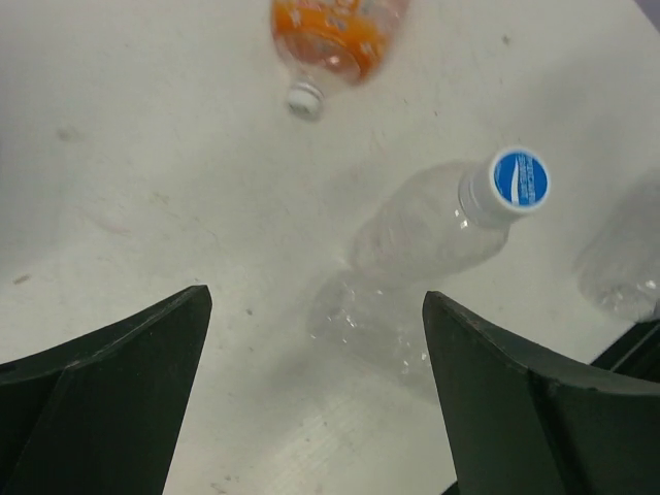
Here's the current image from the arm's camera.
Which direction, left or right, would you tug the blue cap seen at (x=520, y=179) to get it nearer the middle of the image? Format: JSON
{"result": "left"}
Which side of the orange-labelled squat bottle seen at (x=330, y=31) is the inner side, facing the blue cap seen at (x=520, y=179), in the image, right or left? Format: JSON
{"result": "right"}
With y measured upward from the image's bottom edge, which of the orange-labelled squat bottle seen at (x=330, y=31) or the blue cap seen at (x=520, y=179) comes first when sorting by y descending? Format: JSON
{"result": "the orange-labelled squat bottle"}
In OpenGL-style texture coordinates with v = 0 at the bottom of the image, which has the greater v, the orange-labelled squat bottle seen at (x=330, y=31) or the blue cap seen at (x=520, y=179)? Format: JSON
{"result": "the orange-labelled squat bottle"}
